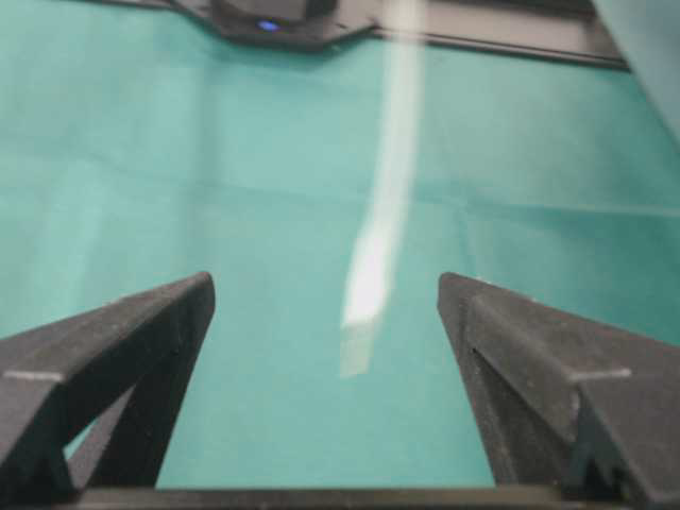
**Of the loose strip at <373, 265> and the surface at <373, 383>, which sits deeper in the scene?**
the loose strip at <373, 265>

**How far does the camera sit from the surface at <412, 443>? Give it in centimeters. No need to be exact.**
about 35 cm

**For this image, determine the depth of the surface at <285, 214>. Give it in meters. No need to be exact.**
about 0.47 m

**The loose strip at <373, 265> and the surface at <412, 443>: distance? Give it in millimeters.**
about 131 mm

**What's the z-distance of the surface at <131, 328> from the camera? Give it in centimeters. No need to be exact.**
about 11 cm

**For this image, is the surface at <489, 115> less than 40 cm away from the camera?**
no

